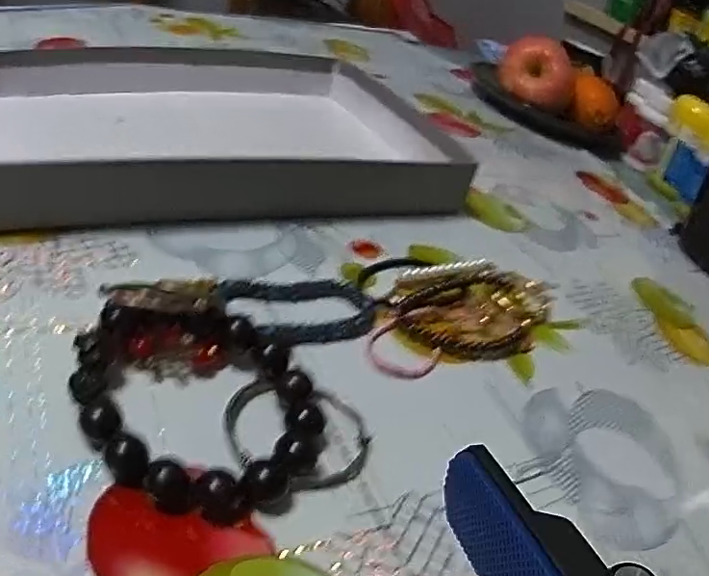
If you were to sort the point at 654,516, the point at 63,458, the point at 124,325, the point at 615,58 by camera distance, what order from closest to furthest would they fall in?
the point at 63,458 → the point at 124,325 → the point at 654,516 → the point at 615,58

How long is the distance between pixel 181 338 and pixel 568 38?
4.169 ft

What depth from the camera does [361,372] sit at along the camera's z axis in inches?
9.20

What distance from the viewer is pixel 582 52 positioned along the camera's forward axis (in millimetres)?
828

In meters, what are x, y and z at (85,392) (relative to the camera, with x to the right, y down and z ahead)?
(-0.083, 0.033, 0.170)

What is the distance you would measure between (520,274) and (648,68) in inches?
21.42

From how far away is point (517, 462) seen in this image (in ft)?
0.71

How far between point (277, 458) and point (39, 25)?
0.56 m

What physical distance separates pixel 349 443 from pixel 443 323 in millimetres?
93

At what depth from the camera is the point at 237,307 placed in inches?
9.57

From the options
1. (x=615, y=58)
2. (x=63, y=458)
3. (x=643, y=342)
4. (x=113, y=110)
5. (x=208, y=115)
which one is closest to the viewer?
(x=63, y=458)

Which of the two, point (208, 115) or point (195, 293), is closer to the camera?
point (195, 293)

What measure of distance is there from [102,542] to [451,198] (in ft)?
0.94

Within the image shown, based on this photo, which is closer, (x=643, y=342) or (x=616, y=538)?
(x=616, y=538)

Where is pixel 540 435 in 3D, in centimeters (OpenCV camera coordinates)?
(7.9, 5.9, 23.3)

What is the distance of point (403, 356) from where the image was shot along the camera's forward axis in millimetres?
249

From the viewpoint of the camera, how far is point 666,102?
0.59m

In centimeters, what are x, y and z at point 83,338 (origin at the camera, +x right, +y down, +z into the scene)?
(-8.8, 1.7, 17.9)

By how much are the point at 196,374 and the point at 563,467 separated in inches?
5.86

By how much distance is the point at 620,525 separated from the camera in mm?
204

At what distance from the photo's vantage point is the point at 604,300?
1.137 ft

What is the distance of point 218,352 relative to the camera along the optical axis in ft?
0.69

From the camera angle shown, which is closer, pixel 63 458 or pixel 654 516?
pixel 63 458
